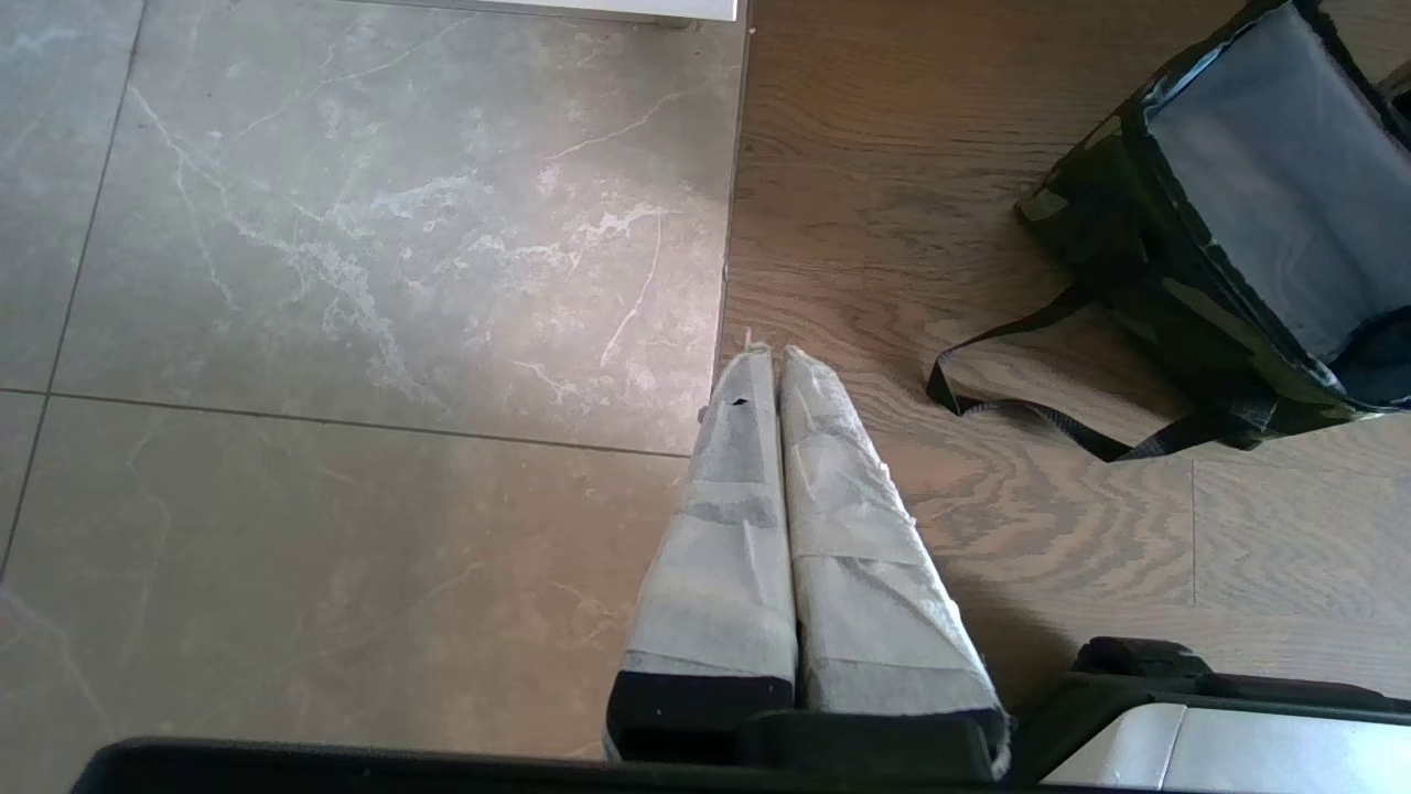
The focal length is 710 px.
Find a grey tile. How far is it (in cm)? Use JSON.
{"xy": [409, 246], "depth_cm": 66.4}
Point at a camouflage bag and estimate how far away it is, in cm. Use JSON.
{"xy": [1221, 211], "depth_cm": 66.1}
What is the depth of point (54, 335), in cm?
65.1
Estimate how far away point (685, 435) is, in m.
0.634
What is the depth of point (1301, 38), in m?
0.542
